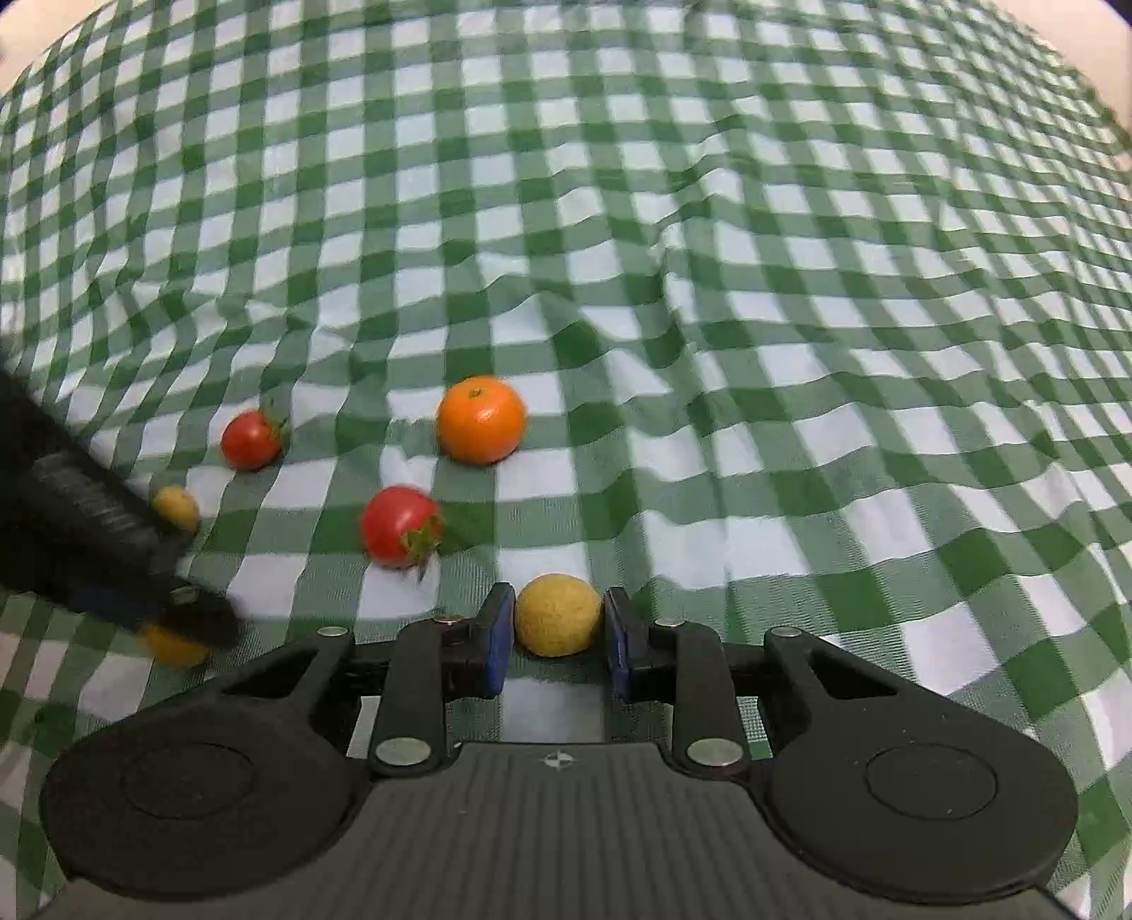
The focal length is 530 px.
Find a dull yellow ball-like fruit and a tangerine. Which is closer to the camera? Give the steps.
Dull yellow ball-like fruit: at (557, 614), depth ≈ 13.3 cm
Tangerine: at (482, 420), depth ≈ 21.4 cm
Comparison: 13.3 < 21.4
Answer: dull yellow ball-like fruit
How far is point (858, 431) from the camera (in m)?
0.22
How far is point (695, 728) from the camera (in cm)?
6.3
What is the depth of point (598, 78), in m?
0.37
